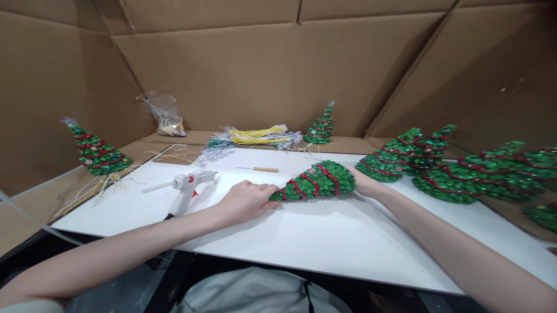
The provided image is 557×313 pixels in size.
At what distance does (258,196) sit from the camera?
0.790ft

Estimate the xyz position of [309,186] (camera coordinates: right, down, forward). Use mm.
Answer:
(59, 79, 304)

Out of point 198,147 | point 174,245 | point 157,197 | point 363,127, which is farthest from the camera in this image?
point 363,127

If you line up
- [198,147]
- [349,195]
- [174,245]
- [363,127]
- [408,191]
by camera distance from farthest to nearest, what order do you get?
[363,127], [198,147], [408,191], [349,195], [174,245]

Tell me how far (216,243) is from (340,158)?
1.529ft

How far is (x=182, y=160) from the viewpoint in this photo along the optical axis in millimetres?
419

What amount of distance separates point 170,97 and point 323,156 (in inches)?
26.86

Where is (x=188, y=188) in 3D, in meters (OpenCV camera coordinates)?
(-0.173, 0.082, 0.250)

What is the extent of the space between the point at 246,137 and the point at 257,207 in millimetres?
362

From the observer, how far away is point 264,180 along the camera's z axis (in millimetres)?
384

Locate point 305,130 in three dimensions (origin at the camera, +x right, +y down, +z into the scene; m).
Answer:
(0.107, -0.150, 0.665)

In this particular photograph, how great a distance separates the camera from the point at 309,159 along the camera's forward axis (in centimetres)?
50.5

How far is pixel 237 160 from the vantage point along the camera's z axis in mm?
455

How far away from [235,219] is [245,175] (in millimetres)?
182

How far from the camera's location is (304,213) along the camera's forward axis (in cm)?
30.8

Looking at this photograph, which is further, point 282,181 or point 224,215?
point 282,181

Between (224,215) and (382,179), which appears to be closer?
(224,215)

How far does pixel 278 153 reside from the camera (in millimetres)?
527

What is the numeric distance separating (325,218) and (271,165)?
8.75 inches

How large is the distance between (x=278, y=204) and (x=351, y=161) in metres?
0.332

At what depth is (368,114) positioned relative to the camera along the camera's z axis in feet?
2.085

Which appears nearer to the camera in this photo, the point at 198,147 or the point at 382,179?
the point at 382,179

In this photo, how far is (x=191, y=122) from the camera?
60.9 cm
